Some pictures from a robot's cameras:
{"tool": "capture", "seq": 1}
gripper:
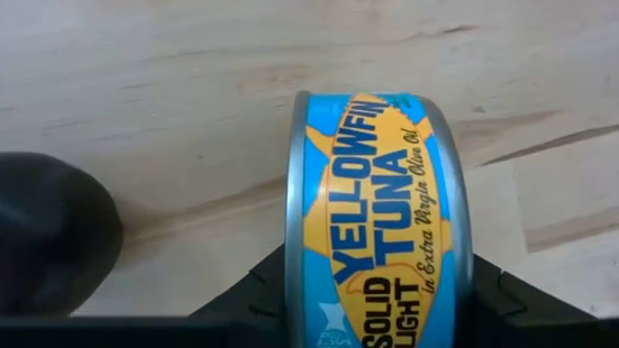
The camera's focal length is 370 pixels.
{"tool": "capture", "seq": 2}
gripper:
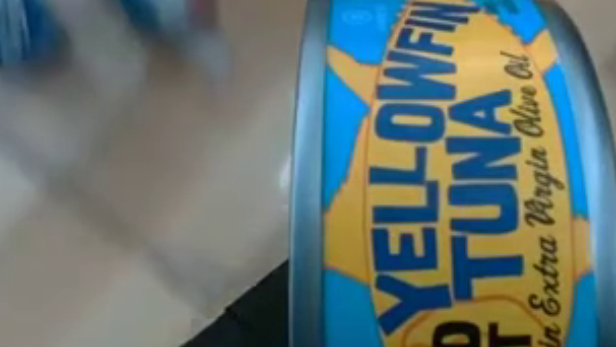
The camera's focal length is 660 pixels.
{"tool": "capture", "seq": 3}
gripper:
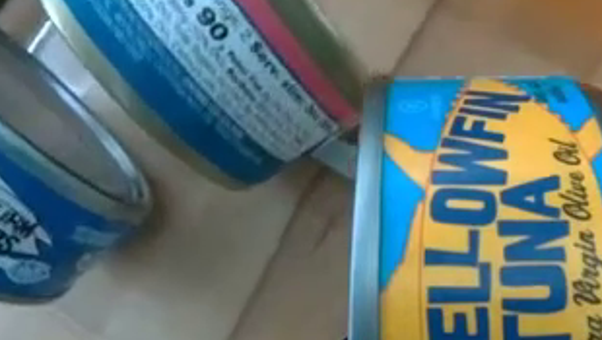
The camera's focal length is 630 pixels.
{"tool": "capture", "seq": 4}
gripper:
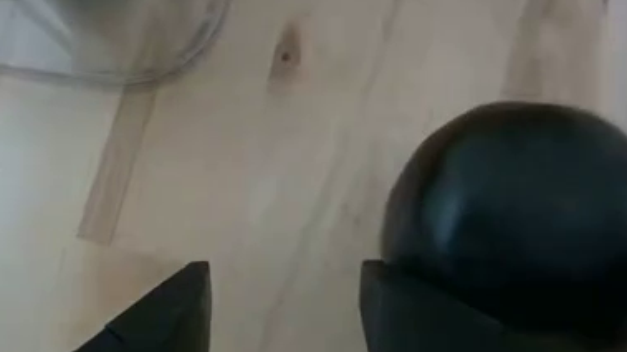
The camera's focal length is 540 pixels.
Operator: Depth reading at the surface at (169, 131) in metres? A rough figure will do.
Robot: Around 0.16 m
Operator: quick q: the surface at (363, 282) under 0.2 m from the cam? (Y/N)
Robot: Y
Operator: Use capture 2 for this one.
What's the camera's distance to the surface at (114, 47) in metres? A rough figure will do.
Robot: Around 0.34 m
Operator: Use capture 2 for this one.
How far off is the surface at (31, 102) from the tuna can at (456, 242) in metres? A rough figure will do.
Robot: Around 0.31 m
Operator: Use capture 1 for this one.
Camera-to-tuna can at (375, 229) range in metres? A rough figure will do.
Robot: Around 0.06 m
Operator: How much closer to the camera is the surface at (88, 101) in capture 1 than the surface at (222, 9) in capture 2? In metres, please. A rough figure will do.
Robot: 0.21 m
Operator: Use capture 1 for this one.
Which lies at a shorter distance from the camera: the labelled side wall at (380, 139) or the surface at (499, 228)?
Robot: The labelled side wall at (380, 139)
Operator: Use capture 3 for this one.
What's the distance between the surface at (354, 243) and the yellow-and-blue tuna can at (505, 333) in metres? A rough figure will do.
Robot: Around 0.02 m
